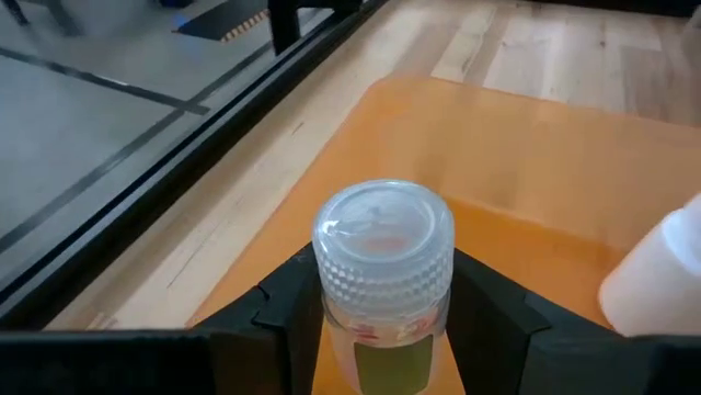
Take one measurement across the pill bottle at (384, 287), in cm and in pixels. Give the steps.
Physical size ≈ 3.1 cm
Edge pixels: (322, 287), (450, 287)
Size in the image = 450 − 322 = 128 px
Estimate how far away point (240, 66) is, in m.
2.290
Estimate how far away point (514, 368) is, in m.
0.066
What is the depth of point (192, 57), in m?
2.434
